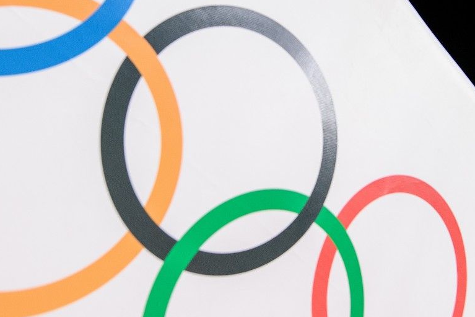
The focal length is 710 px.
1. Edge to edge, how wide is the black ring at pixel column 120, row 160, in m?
About 0.251 m.
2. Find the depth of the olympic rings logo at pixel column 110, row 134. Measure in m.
0.623 m from the camera.
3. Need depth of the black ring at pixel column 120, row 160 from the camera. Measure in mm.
The camera is 625 mm from the black ring at pixel column 120, row 160.
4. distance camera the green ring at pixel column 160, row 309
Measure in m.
0.637 m from the camera.
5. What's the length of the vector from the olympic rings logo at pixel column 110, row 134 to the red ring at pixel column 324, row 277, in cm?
Best guess: 27.3 cm.
